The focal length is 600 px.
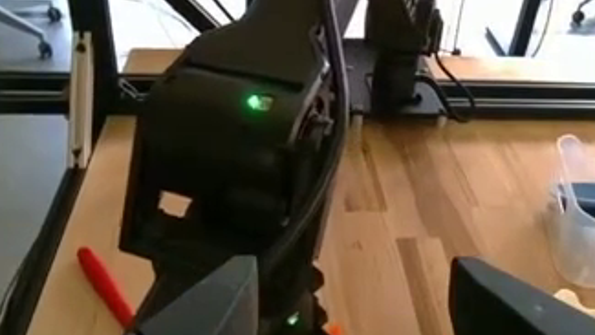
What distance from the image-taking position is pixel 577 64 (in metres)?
0.890

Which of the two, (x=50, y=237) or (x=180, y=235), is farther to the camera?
(x=50, y=237)

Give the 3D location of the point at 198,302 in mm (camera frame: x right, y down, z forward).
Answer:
(-14, 19, 84)

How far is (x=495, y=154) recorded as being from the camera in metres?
0.702

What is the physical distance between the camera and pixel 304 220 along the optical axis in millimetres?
240

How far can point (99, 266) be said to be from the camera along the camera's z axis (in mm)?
512

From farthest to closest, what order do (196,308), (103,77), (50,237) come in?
(103,77) → (50,237) → (196,308)

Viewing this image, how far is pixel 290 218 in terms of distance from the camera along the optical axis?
0.241 m

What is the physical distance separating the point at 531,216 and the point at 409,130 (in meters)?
0.189

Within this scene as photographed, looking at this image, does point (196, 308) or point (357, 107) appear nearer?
point (196, 308)

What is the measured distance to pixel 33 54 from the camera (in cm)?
254.6

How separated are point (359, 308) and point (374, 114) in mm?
309

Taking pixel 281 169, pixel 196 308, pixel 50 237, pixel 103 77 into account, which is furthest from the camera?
pixel 103 77

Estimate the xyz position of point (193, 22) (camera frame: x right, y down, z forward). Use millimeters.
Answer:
(-116, -161, 665)

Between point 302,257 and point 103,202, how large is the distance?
0.398 m

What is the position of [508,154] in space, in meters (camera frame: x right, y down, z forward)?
(0.251, -0.015, 0.703)

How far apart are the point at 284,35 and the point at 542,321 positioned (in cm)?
21.1

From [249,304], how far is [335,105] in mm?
173

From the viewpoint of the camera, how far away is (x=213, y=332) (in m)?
0.074

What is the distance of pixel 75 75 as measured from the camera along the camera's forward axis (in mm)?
655

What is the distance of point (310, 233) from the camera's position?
0.816 feet

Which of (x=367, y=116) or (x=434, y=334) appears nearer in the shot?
(x=434, y=334)

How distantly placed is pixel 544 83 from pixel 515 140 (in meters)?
0.151
